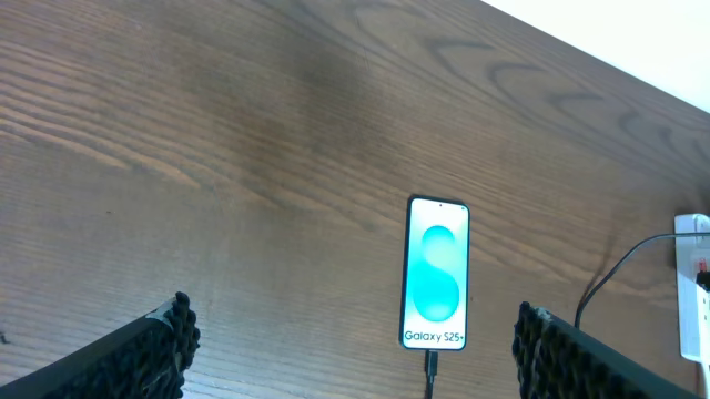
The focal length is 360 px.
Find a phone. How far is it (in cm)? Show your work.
Pixel: (435, 280)
Edges: (432, 348), (438, 198)
Span in the image = sqrt((438 - 432)**2 + (348 - 198)**2) = 150 px
True span ~ 15.8 cm
Distance from the camera = focal length * true span / span in the image = 360 * 15.8 / 150 = 37.9 cm
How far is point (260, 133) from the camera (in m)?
0.36
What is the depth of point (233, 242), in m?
0.33
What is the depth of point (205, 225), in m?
0.33
